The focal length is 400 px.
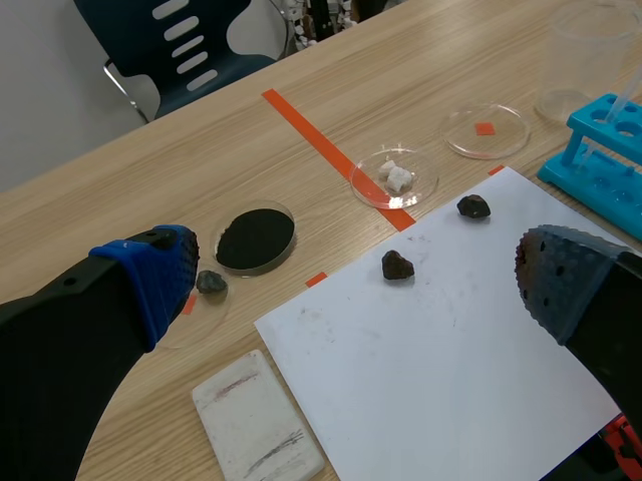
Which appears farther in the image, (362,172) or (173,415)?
(362,172)

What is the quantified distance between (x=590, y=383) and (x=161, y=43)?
116.6cm

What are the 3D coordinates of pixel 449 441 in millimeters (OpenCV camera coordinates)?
(85, 131, 264)

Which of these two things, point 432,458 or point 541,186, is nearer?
point 432,458

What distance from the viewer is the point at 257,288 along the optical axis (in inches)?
14.50

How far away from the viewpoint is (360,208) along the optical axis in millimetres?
405

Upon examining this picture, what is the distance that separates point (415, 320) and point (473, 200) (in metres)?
0.13

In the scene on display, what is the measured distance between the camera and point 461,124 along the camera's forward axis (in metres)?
0.46

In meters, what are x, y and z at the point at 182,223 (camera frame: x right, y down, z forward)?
(-0.158, -0.026, 0.438)

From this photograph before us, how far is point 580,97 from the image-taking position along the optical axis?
1.330 ft

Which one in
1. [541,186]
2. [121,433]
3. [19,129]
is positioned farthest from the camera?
[19,129]

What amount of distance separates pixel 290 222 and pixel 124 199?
22.6 cm

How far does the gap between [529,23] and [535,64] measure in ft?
0.37

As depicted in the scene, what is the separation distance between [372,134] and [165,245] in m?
0.41

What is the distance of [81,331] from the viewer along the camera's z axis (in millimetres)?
71

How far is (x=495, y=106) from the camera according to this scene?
18.33 inches

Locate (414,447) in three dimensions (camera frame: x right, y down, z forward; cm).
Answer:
(6.1, 13.6, 26.6)

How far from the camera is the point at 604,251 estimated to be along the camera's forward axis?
8.0cm

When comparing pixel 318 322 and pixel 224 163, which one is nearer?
pixel 318 322

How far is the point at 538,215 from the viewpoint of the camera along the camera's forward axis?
1.187ft

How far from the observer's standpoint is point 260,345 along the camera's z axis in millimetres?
332

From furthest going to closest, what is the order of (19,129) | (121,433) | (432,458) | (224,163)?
(19,129) → (224,163) → (121,433) → (432,458)

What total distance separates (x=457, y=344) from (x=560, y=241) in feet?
0.76
